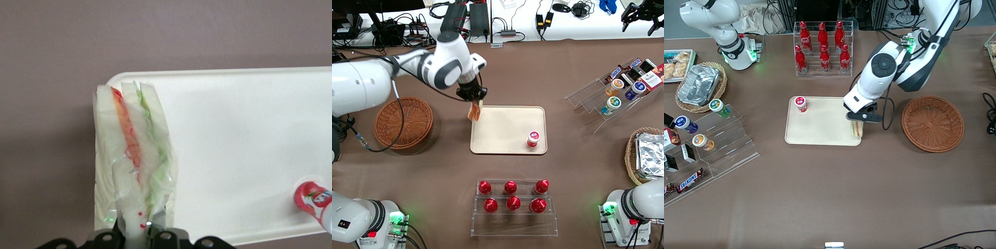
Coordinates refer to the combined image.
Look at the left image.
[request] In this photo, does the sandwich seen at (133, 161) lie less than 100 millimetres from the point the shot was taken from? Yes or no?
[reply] No.
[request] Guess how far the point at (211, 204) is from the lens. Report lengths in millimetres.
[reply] Approximately 385 millimetres.
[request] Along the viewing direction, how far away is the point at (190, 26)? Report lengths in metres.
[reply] Approximately 0.337 metres.
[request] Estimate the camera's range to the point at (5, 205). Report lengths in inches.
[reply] Approximately 13.7 inches.
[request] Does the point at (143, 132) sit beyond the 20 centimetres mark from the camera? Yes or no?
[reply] No.
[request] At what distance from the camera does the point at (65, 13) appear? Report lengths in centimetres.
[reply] Approximately 31.6 centimetres.
